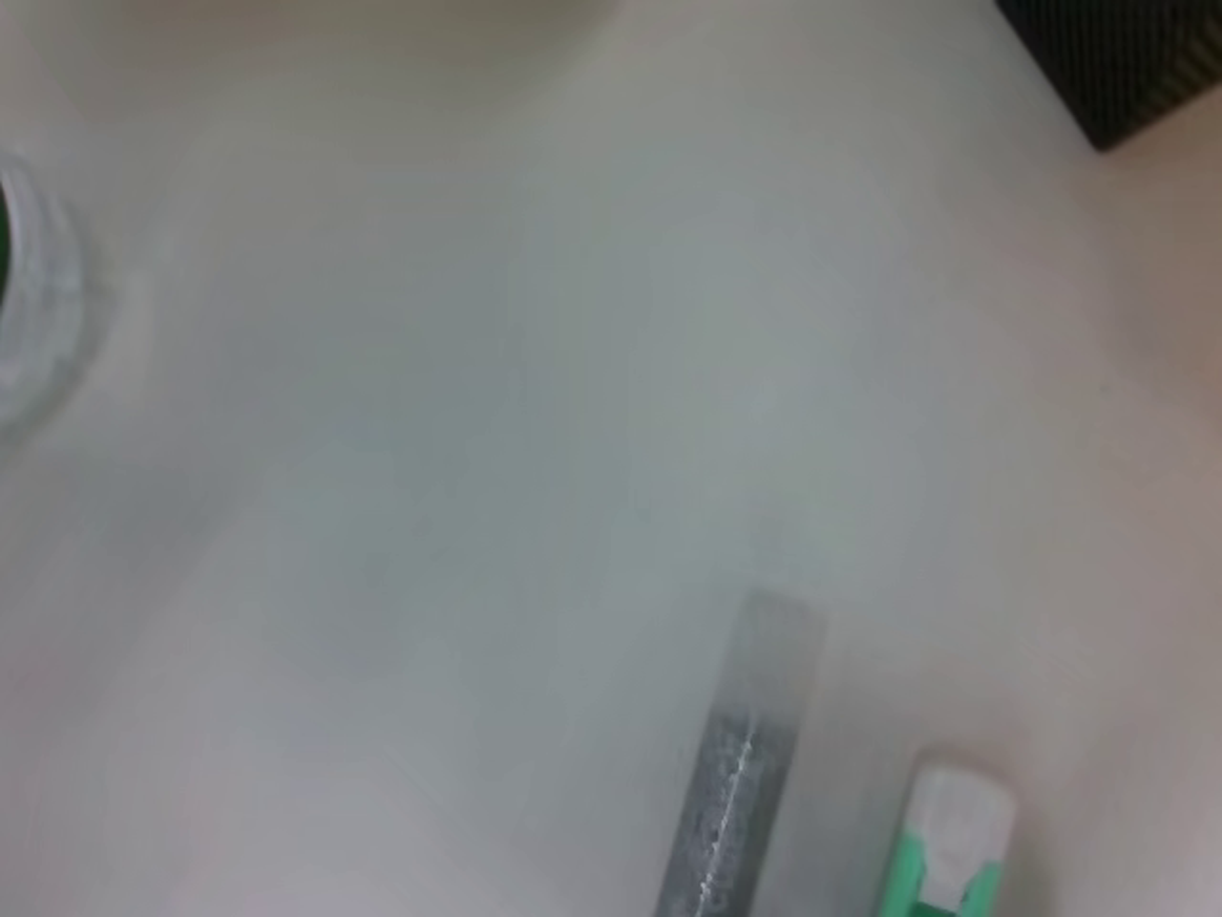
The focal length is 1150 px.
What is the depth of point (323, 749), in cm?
20.0
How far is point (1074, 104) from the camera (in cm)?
19.3
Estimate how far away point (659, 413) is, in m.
0.200
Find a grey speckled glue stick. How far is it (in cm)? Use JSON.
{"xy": [749, 744], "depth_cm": 18.6}
